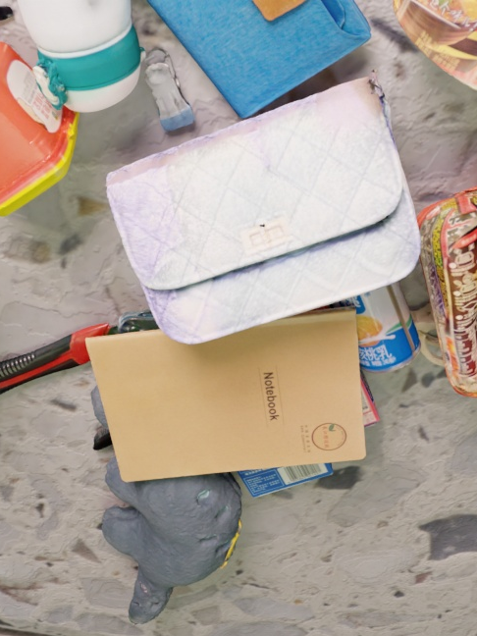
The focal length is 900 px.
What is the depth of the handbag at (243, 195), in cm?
60.9
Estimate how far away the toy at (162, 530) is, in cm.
86.6
